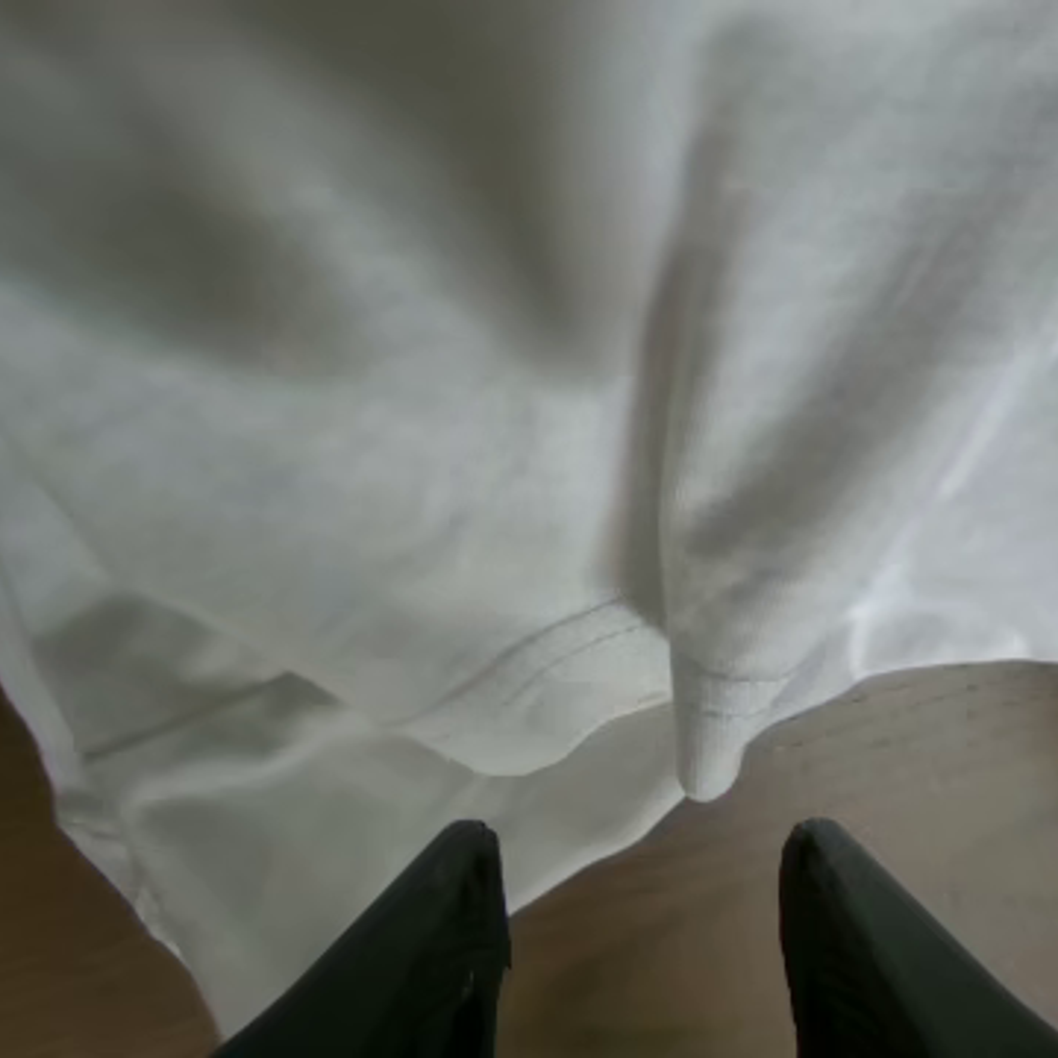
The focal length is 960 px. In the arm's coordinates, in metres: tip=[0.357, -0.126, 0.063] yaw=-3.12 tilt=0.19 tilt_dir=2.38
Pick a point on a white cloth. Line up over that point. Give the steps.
White cloth: pixel (471, 377)
Where the gripper would land: (575, 472)
Error right in the picture ≈ -0.015 m
Error up in the picture ≈ 0.017 m
Picture right, in the arm's axes = (cos(yaw), sin(yaw)) = (cos(-3.12), sin(-3.12)) = (-1.000, -0.022)
Picture up, in the arm's axes = (-sin(yaw), cos(yaw)) = (0.022, -1.000)
Move = error right * picture right + error up * picture up = -0.015 * (-1.000, -0.022) + 0.017 * (0.022, -1.000) = (0.015, -0.017) m
Goal = tip + move = (0.357, -0.126) + (0.015, -0.017) = (0.372, -0.143) m
Length of the move = sqrt(0.015^2 + (-0.017)^2) = 0.023 m
Already lined up (within 0.02 m)? 0.023 >= 0.02, so no
